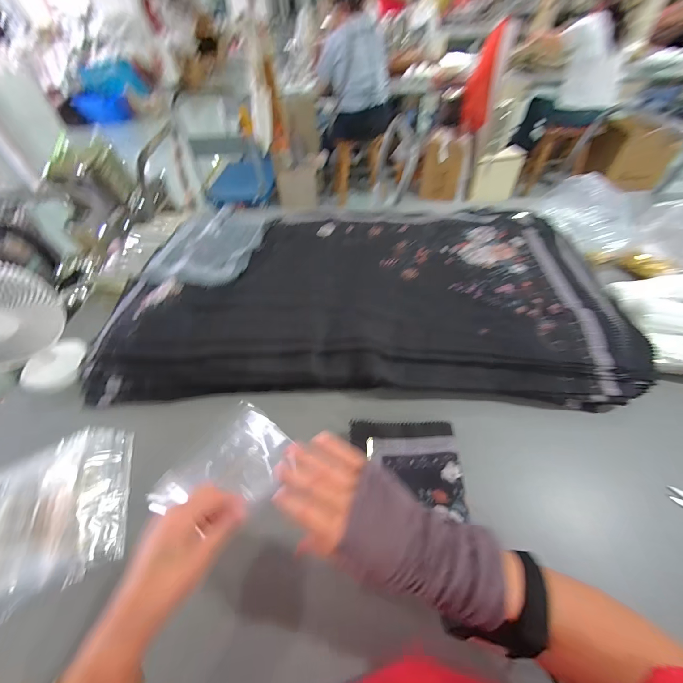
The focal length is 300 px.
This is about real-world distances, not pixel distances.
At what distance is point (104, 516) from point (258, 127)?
2.359m

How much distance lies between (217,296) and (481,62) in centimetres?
232.6

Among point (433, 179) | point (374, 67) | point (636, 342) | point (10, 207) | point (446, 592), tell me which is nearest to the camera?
point (446, 592)

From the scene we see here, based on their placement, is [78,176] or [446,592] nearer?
[446,592]

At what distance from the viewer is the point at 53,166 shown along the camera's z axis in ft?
3.629

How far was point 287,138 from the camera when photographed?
221.5cm

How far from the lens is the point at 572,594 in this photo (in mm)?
267

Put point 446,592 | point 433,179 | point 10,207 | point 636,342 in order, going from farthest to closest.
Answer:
point 433,179
point 10,207
point 636,342
point 446,592

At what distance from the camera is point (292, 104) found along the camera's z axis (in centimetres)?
215.2

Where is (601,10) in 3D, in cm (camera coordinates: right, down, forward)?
(146.5, -186.0, 168.0)

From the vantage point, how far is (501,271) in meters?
0.705

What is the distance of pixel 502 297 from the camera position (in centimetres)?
63.2

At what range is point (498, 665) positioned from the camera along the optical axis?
1.151ft

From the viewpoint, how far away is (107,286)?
2.597 feet

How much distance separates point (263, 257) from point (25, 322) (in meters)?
0.482

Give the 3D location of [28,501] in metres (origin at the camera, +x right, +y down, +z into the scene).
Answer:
(-0.514, 0.263, 0.490)

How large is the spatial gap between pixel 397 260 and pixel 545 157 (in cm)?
224.3

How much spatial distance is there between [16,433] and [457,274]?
3.158ft

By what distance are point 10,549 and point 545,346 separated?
952mm

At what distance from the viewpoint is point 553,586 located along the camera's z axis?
272mm

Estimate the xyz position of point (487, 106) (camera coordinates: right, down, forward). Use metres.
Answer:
(0.917, -1.478, 1.879)

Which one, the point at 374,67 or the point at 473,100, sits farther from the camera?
the point at 473,100

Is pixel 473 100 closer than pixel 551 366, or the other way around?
pixel 551 366
